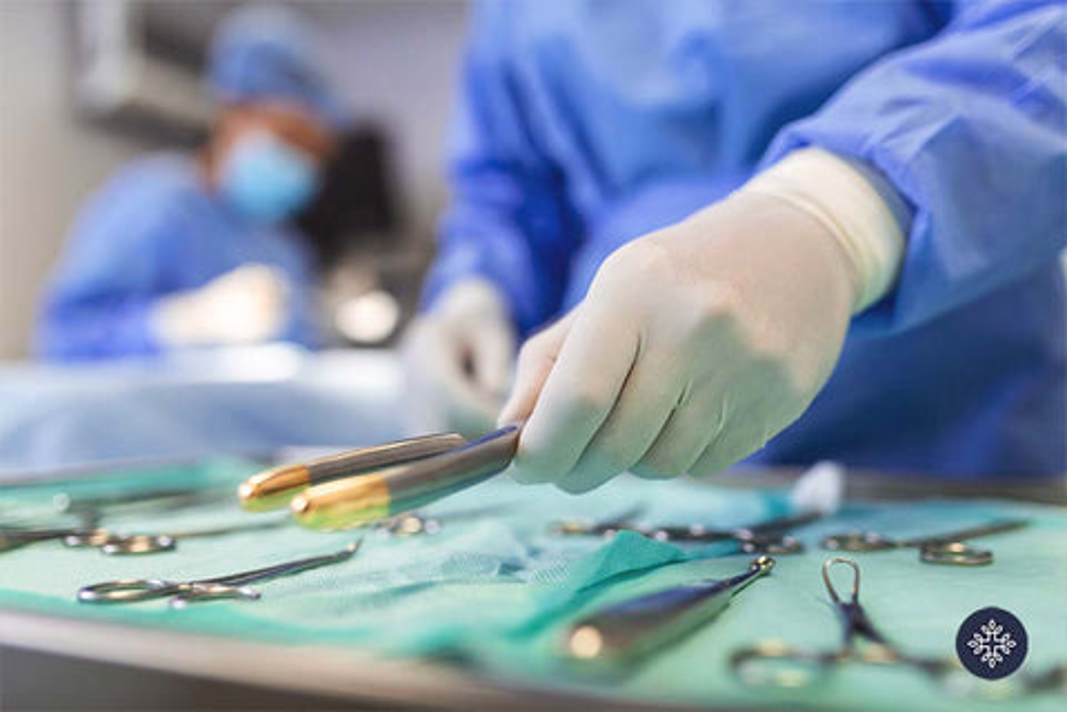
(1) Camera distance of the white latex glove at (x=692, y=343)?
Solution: Approx. 0.61 meters
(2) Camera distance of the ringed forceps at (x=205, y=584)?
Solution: Approx. 0.53 meters
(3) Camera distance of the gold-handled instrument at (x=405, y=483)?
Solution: Approx. 0.50 meters
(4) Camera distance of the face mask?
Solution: Approx. 2.39 meters
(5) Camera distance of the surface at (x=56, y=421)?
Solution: Approx. 1.26 meters
